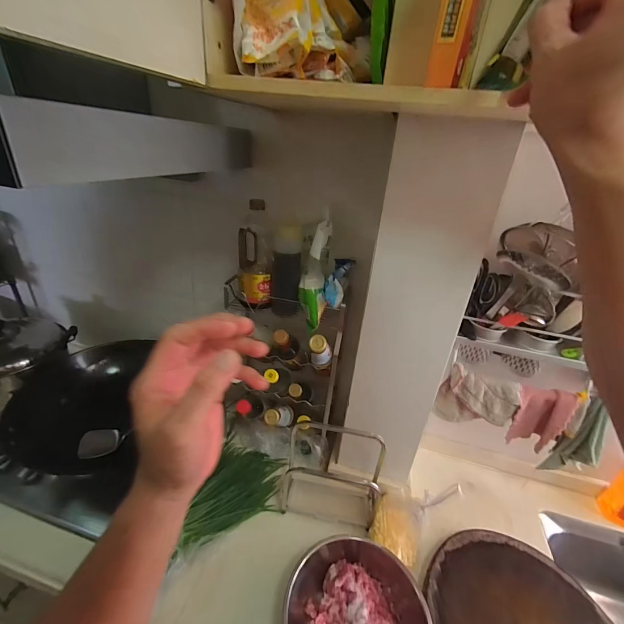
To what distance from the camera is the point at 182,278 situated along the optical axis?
1.317m

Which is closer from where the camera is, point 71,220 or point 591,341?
point 591,341

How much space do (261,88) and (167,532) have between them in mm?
460

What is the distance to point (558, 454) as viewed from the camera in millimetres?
728

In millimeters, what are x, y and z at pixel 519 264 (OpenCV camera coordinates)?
(360, -82, 556)

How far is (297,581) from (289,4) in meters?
0.915

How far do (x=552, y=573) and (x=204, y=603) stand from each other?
2.384 ft

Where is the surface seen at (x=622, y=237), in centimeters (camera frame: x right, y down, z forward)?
(20.2, -4.8, 20.9)

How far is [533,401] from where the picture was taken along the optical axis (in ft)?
2.254

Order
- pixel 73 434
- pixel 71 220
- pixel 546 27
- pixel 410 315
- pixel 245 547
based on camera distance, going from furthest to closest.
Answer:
pixel 71 220 > pixel 73 434 > pixel 245 547 > pixel 410 315 > pixel 546 27

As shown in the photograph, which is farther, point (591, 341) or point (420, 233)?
point (420, 233)

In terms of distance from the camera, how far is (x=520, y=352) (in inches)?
26.36

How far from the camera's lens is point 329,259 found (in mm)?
806

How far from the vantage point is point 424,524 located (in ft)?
2.556

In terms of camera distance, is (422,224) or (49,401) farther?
(49,401)

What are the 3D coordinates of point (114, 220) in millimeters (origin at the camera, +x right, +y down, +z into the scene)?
(-684, -316, 1112)

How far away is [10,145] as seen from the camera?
0.984ft

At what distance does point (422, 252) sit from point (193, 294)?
1008 mm

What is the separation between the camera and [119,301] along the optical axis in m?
1.201

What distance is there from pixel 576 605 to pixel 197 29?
1.140 metres

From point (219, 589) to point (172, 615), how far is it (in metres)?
0.096

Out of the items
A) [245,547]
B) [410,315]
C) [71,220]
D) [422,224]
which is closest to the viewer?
[422,224]

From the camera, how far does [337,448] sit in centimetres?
88.3
